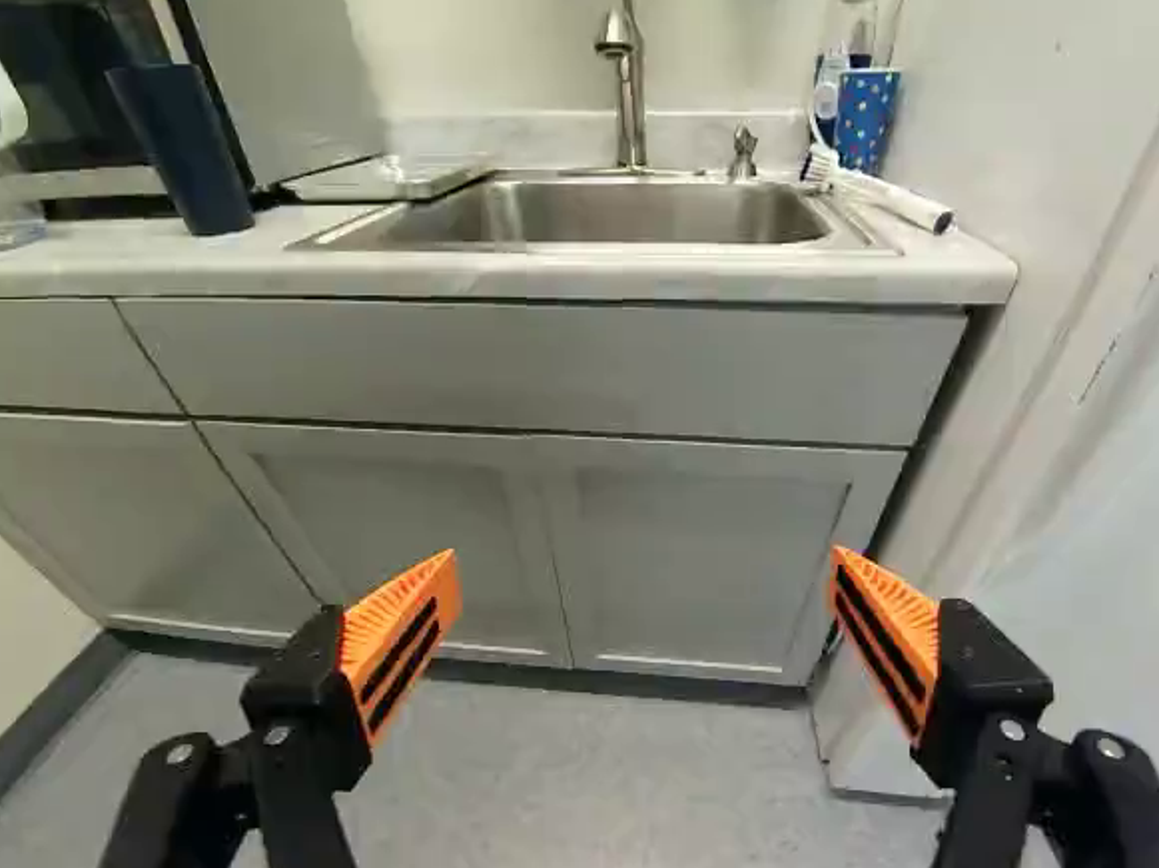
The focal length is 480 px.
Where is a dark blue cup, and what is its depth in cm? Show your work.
Position in the image: (180, 148)
Edge pixels: (150, 162), (222, 128)
Size in the image = √((222 − 150)² + (162 − 128)²) = 80 px
Actual size ≈ 8.5 cm
Distance = focal length × actual size ÷ size in the image = 480 × 8.5 ÷ 80 = 51.0 cm
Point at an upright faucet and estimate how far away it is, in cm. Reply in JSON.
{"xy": [627, 76], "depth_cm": 73.2}
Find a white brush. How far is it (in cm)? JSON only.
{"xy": [898, 198], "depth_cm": 55.7}
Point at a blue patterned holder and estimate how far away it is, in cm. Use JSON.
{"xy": [862, 118], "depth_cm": 72.0}
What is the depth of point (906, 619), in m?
0.14
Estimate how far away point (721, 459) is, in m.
0.56
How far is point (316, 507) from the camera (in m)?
0.66
